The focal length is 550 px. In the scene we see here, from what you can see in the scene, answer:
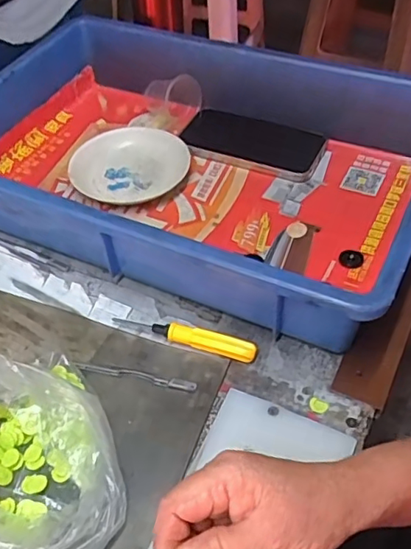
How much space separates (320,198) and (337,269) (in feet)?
0.29

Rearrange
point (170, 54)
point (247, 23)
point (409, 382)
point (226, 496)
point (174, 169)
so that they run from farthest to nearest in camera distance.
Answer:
point (247, 23)
point (409, 382)
point (170, 54)
point (174, 169)
point (226, 496)

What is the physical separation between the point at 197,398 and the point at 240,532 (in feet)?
0.48

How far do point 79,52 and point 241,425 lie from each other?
1.571ft

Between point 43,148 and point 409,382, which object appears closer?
point 43,148

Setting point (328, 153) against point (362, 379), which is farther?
point (328, 153)

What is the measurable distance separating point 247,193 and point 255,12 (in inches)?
58.65

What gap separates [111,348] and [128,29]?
1.216 ft

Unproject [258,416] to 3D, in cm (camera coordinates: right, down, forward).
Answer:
(3.6, 10.0, 37.7)

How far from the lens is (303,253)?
492mm

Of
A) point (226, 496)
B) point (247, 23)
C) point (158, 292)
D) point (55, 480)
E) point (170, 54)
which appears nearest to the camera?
point (226, 496)

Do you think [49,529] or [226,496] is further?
[49,529]

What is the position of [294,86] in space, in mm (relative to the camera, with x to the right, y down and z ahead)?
(89, -187, 591)

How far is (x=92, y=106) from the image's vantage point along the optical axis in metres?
0.66

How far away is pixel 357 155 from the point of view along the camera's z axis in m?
0.57

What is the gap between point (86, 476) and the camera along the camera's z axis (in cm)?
34.5

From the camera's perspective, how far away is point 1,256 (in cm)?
50.0

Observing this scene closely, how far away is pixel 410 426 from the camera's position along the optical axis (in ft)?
3.38

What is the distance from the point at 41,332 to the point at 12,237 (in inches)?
4.55

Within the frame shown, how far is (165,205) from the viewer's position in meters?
0.54

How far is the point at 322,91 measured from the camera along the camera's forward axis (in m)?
0.59

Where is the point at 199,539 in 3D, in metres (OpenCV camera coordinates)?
(-0.003, 0.131, 0.260)

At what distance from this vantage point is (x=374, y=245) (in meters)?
0.49
